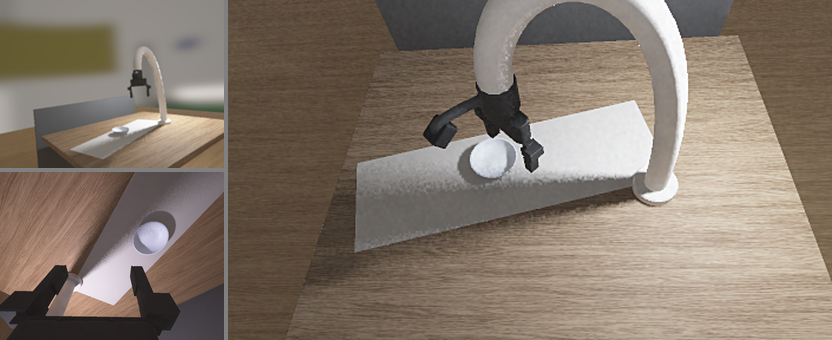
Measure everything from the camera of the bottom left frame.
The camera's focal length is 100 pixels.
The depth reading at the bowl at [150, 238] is 33.2 cm.
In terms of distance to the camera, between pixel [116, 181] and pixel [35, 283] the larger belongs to pixel [35, 283].
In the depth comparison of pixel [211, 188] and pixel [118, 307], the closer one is pixel [211, 188].
